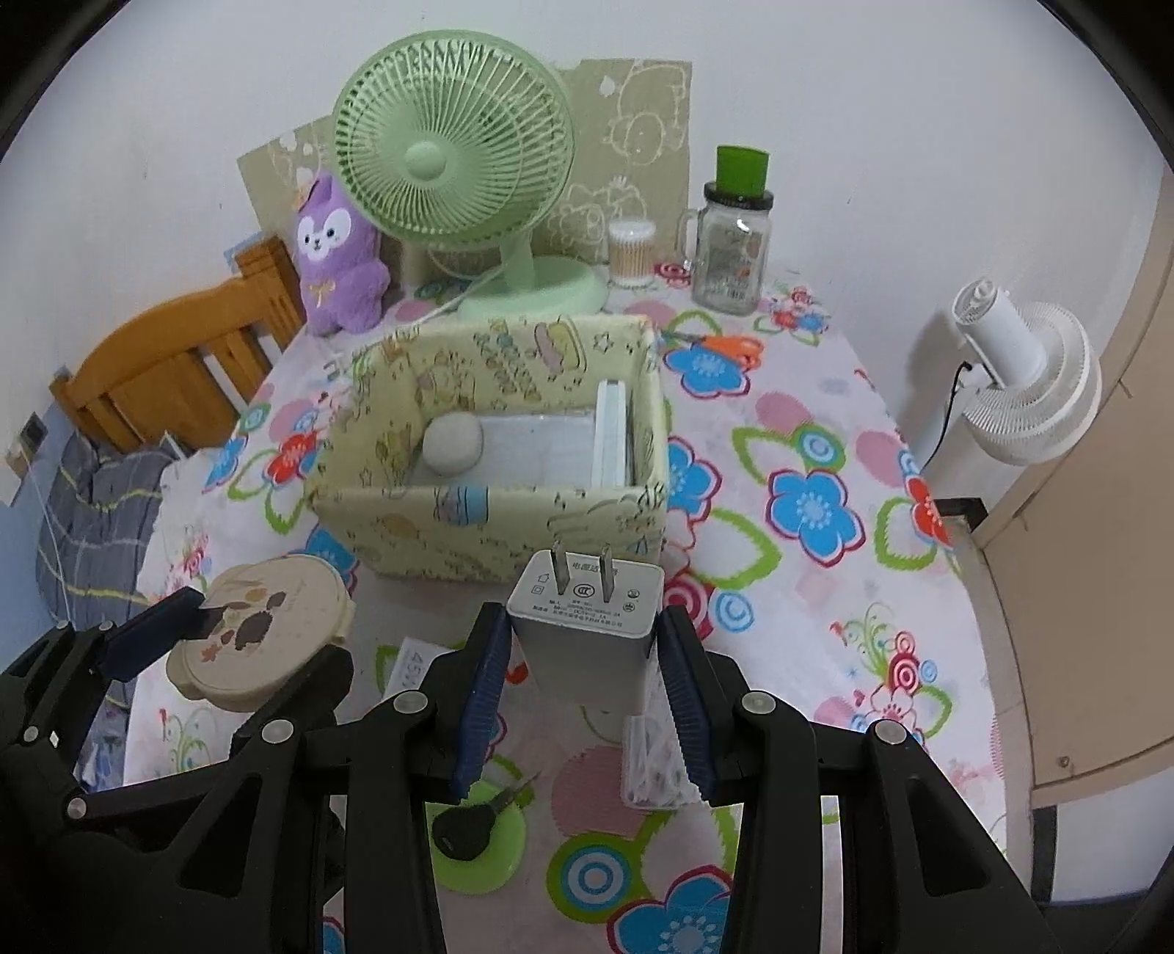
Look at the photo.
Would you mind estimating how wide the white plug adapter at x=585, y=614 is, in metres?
0.038 metres.
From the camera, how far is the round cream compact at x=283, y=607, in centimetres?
13.1 centimetres.
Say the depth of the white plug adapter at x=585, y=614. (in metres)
0.114 metres.
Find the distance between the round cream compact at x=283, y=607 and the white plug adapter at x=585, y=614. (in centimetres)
10.8 centimetres.
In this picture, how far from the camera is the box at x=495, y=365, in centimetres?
31.8 centimetres.
